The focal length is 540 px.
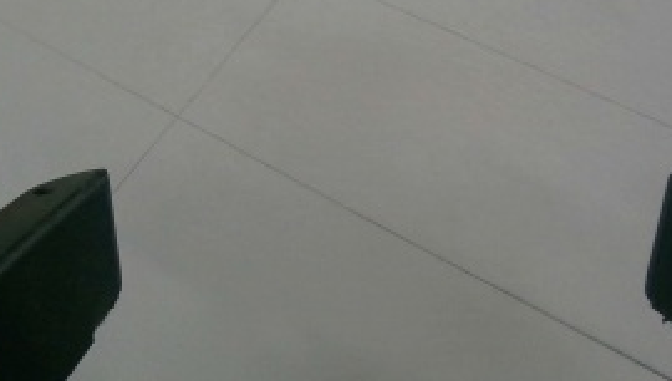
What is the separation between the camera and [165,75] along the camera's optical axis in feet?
0.716

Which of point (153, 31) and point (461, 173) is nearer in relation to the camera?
point (461, 173)

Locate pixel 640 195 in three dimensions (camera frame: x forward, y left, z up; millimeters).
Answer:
(199, -112, -2)

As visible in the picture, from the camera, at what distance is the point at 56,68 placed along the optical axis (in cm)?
21.9

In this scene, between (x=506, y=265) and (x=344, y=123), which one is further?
(x=344, y=123)

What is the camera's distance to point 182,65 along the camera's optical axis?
8.68 inches

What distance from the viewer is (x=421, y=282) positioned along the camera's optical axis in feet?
0.607

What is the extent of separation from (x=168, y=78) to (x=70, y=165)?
5.0 cm

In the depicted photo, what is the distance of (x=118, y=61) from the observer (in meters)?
0.221

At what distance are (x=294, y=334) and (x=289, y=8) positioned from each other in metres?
0.139

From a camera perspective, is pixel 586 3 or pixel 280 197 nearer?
pixel 280 197

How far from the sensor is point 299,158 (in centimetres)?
20.4

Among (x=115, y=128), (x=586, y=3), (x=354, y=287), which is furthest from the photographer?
(x=586, y=3)

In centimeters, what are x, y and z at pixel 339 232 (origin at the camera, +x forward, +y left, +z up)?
(19.2, -0.1, -1.5)

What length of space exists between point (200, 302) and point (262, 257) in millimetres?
25

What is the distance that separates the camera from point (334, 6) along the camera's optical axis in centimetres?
23.4

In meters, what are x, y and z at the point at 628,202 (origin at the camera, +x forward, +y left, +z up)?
(0.198, -0.107, -0.004)

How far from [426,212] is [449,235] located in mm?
11

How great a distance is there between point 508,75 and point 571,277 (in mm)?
84

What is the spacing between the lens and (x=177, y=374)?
17.2cm

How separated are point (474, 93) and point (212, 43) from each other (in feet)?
0.362

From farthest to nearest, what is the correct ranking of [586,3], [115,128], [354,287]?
[586,3] → [115,128] → [354,287]

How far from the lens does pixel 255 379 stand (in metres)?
0.172
